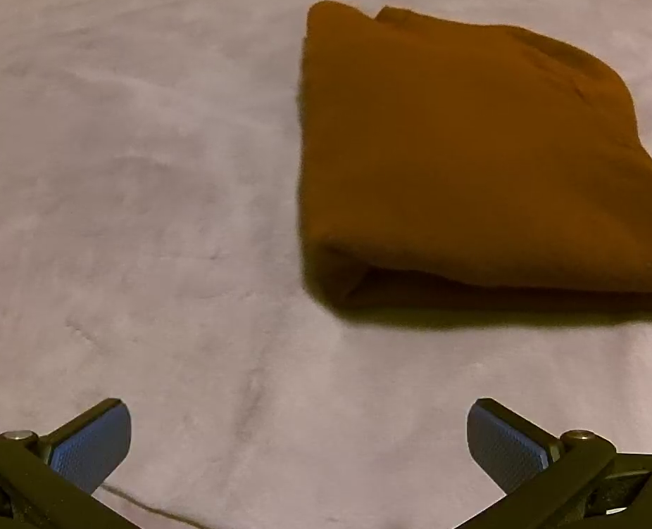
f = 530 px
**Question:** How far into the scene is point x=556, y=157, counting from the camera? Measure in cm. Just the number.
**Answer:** 27.4

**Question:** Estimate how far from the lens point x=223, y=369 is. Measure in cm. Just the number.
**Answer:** 25.1

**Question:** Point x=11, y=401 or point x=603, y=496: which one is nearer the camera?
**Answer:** point x=603, y=496

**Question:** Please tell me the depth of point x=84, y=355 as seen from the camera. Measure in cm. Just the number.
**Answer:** 25.1

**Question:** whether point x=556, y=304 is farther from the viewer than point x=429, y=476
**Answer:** Yes.

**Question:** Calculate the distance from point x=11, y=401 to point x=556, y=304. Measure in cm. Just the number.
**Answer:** 29.8

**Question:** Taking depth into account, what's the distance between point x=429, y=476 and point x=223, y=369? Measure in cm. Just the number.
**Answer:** 11.1

